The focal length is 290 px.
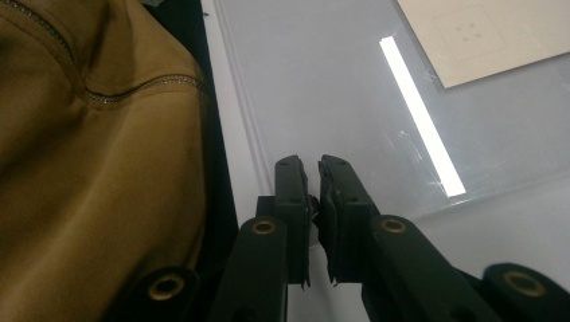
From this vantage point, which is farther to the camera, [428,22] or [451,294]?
[428,22]

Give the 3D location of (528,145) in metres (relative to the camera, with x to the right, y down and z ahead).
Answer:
(0.084, -0.006, 0.099)

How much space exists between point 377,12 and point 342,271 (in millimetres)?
140

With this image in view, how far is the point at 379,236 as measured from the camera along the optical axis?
6.3 cm

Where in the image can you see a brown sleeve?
(86, 167)

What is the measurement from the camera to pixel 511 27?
14.2cm

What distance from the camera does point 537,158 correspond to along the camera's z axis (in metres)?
0.098

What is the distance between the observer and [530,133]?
100 millimetres

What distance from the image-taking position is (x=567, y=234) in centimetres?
8.8

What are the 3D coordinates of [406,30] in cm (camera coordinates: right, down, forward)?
(6.4, -6.9, 15.2)

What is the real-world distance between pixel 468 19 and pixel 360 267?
143 millimetres

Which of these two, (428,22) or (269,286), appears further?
(428,22)

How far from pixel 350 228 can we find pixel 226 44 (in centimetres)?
13.3

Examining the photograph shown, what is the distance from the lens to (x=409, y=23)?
0.151 meters

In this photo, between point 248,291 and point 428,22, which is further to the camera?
point 428,22

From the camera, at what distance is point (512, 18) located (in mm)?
144

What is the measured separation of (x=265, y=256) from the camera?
0.200ft

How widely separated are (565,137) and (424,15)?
0.085 metres
